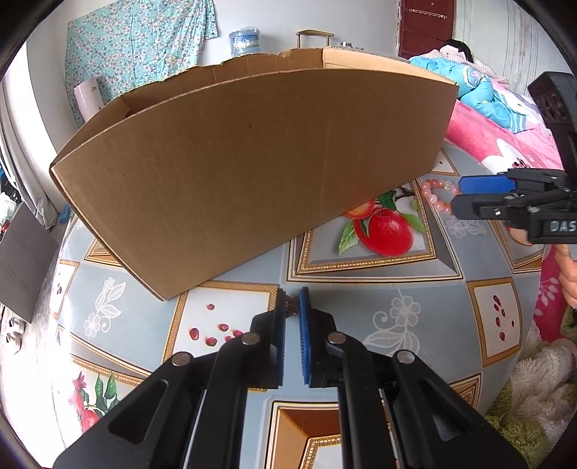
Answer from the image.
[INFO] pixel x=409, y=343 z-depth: 10.5 cm
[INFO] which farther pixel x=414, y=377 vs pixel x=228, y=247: pixel x=228, y=247
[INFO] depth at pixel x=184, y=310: 12.6 cm
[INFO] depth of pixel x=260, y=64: 21.9 cm
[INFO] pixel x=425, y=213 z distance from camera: 16.8 cm
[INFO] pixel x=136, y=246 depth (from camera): 8.8 cm
